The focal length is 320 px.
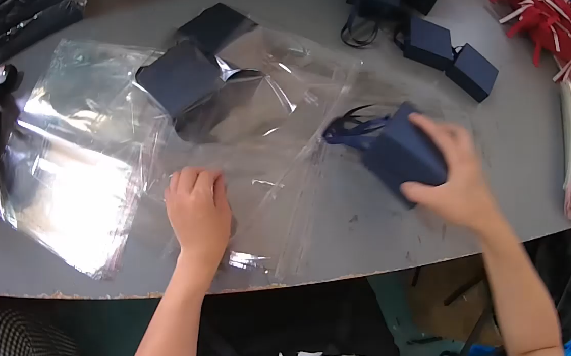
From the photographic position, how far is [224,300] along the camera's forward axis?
53.0 cm

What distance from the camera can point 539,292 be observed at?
0.255 m

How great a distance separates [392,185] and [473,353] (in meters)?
1.104

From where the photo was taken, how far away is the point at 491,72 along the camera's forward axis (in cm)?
51.3

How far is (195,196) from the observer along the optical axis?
0.338 meters

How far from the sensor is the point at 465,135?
0.336 meters

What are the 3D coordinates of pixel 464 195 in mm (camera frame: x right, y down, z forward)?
(183, 15, 288)

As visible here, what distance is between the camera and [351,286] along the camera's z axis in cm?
52.4

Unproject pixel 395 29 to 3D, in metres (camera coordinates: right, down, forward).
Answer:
(0.213, -0.301, 0.554)

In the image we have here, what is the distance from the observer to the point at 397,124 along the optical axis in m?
0.340

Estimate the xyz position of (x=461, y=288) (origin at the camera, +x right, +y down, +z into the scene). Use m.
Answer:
(0.440, 0.271, 0.667)

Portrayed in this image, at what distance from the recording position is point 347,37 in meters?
0.530

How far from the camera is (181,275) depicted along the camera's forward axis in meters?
0.332
